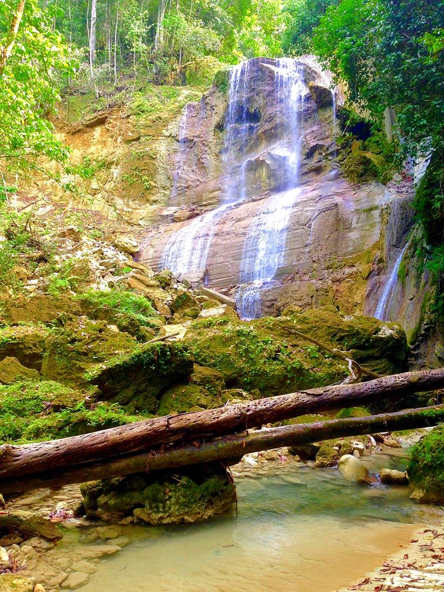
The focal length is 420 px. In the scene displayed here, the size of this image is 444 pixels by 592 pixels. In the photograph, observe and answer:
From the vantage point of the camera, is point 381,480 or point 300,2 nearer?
point 381,480

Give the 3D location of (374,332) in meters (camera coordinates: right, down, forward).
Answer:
(3.05, 0.72, 8.37)

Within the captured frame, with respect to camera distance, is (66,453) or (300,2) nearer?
(66,453)

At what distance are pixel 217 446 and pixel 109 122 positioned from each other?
2618cm

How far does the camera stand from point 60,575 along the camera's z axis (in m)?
2.72

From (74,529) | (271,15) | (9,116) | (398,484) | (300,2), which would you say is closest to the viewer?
(74,529)

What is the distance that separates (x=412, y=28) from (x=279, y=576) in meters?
10.4

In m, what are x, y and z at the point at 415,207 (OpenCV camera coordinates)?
(5.07, -2.31, 10.95)

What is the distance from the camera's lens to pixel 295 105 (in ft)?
74.0

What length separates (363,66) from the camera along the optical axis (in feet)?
38.3

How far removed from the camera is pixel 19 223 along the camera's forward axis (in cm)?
1662

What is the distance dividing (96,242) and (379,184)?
476 inches

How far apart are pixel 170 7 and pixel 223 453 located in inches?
1418

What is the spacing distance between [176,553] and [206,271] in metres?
14.7

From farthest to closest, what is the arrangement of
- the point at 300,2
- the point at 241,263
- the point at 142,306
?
1. the point at 300,2
2. the point at 241,263
3. the point at 142,306

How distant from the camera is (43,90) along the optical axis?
33.9 feet

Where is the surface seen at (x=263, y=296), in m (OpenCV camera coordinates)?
(1.53, 0.00, 15.23)

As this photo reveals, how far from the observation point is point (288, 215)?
56.7 ft

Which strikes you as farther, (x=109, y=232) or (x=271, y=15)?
(x=271, y=15)

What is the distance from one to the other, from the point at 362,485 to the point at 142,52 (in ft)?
101

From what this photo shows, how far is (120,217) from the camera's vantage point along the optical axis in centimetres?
2283

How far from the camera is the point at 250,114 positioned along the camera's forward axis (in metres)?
24.1

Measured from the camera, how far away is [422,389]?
5008mm
